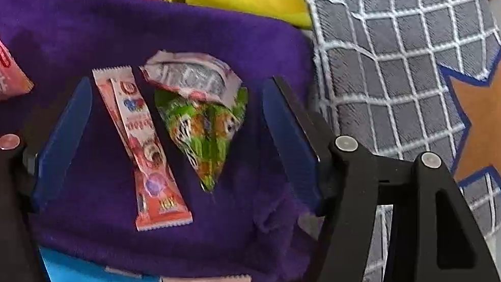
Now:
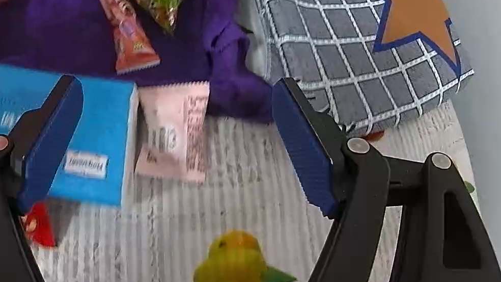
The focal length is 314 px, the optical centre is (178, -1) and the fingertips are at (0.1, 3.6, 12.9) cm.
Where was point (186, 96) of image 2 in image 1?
out of view
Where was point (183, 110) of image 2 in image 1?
out of view
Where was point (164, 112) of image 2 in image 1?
out of view
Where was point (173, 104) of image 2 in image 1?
out of view
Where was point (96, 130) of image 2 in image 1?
out of view
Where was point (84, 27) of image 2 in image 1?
[97, 155]
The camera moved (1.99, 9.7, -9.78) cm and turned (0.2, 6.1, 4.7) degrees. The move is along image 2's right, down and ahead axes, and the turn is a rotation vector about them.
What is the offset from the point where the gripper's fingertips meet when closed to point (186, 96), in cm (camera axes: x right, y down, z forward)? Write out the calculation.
In image 1: out of view, so can't triangulate
Depth ≈ 22.4 cm
Right of the camera ≈ 0.6 cm
Down from the camera ≈ 7.2 cm
Offset = (right, down, depth) − fingertips = (0.6, 7.2, 22.4) − (0.1, 3.6, 12.9) = (0.5, 3.6, 9.5) cm
Between the fingers? no
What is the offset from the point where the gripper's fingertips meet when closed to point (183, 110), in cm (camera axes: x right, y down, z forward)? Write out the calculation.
In image 1: out of view, so can't triangulate
Depth ≈ 21.9 cm
Right of the camera ≈ 0.4 cm
Down from the camera ≈ 8.1 cm
Offset = (right, down, depth) − fingertips = (0.4, 8.1, 21.9) − (0.1, 3.6, 12.9) = (0.3, 4.5, 9.0) cm
Between the fingers? no
